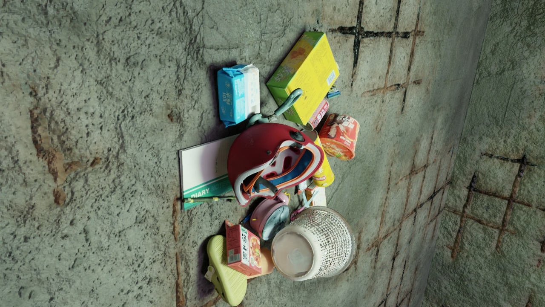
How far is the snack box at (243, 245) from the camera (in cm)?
103.4
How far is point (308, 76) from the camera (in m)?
1.045
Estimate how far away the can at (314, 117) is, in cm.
115.4
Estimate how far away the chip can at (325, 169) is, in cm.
123.7
